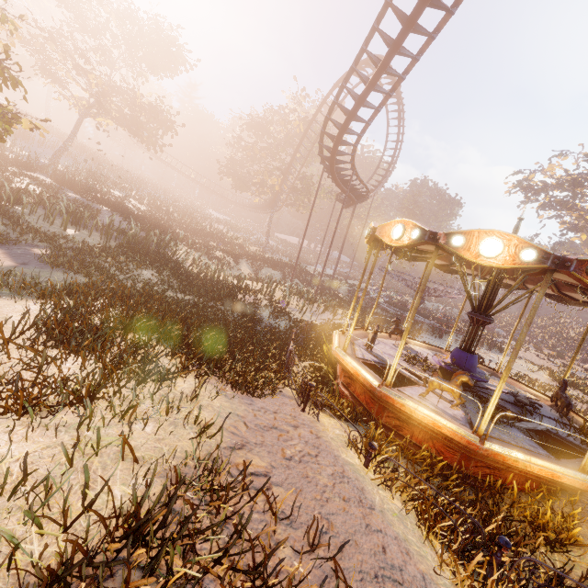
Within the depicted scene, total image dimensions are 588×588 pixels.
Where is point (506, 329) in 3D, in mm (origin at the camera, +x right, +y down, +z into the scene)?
(32442, 5395, 44844)

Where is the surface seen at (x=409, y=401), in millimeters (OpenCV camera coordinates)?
(2448, 2292, 6242)

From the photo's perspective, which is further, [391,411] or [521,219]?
[521,219]

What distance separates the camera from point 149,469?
9.77 ft

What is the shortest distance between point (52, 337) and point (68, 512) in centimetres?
336

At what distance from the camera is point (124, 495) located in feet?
9.23

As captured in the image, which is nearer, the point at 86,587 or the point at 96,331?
the point at 86,587

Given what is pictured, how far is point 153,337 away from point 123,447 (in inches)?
145

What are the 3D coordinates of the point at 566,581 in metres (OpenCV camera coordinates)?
(4.06, 4.28, 4.38)

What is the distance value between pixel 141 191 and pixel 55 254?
34.0 meters

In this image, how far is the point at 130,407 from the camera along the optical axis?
3.63 m

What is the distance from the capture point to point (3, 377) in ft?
11.0

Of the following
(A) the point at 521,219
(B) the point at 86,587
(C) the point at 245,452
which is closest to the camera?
(B) the point at 86,587

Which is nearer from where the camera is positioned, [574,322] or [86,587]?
[86,587]

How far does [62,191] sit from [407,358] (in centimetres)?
2368

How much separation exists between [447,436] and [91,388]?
626 cm

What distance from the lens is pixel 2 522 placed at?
7.48 ft

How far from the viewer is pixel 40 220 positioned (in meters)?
12.8

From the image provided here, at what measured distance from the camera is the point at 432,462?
5984 millimetres

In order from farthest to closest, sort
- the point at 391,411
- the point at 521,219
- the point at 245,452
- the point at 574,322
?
the point at 574,322, the point at 521,219, the point at 391,411, the point at 245,452

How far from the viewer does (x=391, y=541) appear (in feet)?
11.8

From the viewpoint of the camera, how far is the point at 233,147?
135 ft

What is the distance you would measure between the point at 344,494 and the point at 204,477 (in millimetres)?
1961
